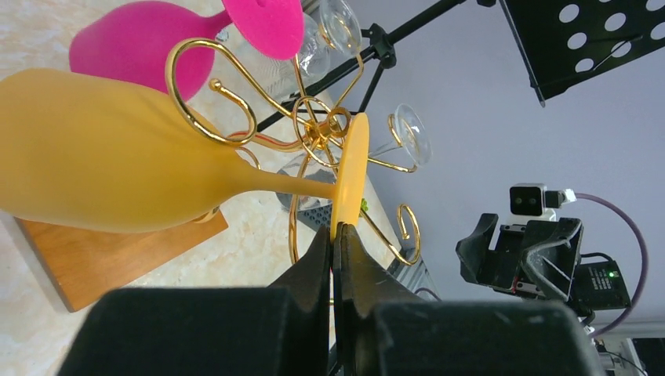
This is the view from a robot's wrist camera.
1. What's the spatial distance between the spot at (499, 171) and the spot at (386, 212)?
A) 31.6 cm
B) 59.9 cm
A) 31.6 cm
2. Camera-to-spot at (648, 216) range?
A) 42.8 cm
B) 69.1 cm
C) 111.4 cm
D) 26.6 cm
B) 69.1 cm
3. Estimate, in the real 3D scene, the distance from the spot at (582, 41) to the spot at (501, 283).
A) 34.9 cm
B) 72.4 cm
A) 34.9 cm
4. How far off is the spot at (406, 63) from the spot at (615, 168)?
A) 70.4 cm
B) 50.2 cm
B) 50.2 cm
5. Give me the range from the camera to the spot at (615, 168).
A) 68.9 cm
B) 34.5 cm
A) 68.9 cm
6. Determine whether the spot at (501, 283) is located at a distance greater than 25 cm from the camera.
A) No
B) Yes
B) Yes
7. At what distance from the camera does the spot at (386, 212) appear?
A) 195.2 cm
B) 96.5 cm
B) 96.5 cm
